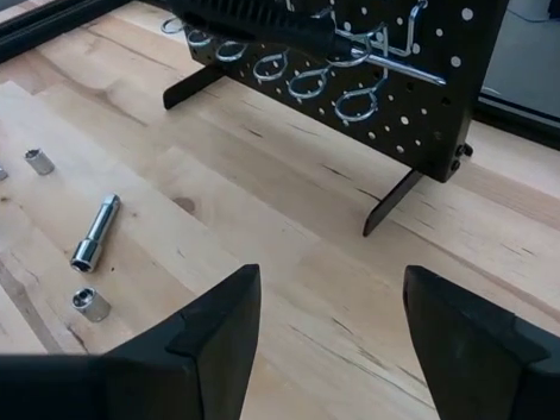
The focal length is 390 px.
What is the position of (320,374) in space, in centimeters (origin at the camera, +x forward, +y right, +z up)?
(21.9, 2.4, -9.4)

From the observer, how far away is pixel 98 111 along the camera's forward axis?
0.426 metres

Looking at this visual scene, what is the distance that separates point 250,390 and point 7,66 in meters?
0.549

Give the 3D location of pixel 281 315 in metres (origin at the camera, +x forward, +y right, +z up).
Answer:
(0.245, 0.001, -0.068)

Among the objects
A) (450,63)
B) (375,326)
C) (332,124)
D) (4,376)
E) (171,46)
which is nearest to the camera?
(4,376)

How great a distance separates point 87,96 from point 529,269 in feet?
1.532

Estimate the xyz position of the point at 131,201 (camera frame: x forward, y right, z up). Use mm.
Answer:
(329, -125, 7)

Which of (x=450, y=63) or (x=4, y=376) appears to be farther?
(x=450, y=63)

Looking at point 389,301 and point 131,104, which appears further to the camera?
point 131,104

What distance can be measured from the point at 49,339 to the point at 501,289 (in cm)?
29.5

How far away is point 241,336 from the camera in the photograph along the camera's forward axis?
0.081 meters

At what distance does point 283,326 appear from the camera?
0.789 feet

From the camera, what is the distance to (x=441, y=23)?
0.656 feet

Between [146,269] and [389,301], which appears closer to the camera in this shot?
[389,301]

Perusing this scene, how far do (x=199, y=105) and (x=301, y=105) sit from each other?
0.427 feet

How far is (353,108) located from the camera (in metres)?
0.286

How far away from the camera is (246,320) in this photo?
0.085m

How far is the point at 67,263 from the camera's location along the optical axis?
0.297 metres

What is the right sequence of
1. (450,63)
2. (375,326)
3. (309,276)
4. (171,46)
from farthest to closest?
1. (171,46)
2. (309,276)
3. (375,326)
4. (450,63)

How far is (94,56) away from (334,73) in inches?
14.97

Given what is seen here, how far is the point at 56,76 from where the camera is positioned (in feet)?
1.605

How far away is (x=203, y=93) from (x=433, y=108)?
0.265 metres

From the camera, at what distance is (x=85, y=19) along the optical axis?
58.3 centimetres
